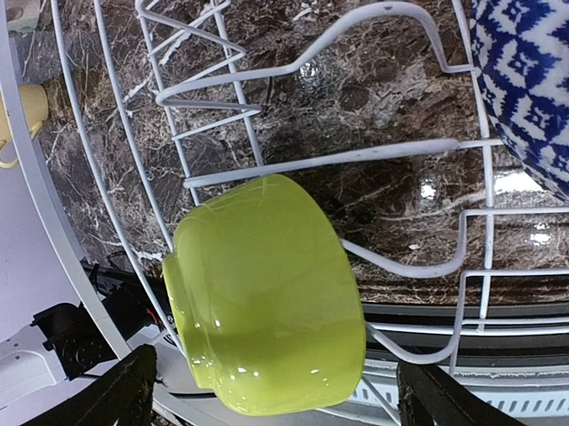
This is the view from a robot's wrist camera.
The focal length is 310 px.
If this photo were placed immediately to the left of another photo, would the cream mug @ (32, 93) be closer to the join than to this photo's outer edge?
No
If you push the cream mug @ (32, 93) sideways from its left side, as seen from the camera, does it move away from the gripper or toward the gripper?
Toward the gripper
